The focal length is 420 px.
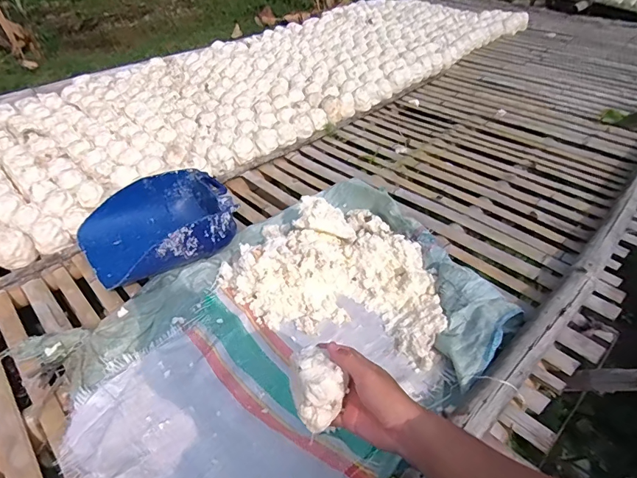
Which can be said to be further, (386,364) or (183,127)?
(183,127)

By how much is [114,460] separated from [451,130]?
138.4 centimetres

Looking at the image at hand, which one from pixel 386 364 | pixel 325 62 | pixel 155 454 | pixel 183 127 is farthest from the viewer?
pixel 325 62

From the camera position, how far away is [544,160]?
130.4 cm

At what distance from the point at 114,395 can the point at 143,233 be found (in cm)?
47.5

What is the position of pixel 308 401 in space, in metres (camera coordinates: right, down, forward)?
(-0.011, 0.193, 0.497)

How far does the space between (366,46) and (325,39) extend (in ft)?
0.72

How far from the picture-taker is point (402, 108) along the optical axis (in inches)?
65.42

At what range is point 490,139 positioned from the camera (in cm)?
143.5

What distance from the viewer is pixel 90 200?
3.657 feet

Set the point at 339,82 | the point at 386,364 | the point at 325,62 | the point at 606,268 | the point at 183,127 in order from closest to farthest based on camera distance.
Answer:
1. the point at 386,364
2. the point at 606,268
3. the point at 183,127
4. the point at 339,82
5. the point at 325,62

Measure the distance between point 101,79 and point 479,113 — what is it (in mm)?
1507

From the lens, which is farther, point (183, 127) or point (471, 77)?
point (471, 77)

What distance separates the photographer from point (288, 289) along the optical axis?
0.89 metres

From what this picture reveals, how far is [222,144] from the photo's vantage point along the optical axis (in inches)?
52.01

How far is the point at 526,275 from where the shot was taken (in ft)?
3.05

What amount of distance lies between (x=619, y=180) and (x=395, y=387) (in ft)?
3.66

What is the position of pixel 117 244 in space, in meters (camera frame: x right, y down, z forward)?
(-0.491, 0.015, 1.019)

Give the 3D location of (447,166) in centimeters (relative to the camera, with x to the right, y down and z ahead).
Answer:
(40.7, -23.0, 131.7)

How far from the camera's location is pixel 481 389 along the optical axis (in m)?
0.67

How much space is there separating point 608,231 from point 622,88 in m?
1.07

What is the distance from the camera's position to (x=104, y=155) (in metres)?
1.26
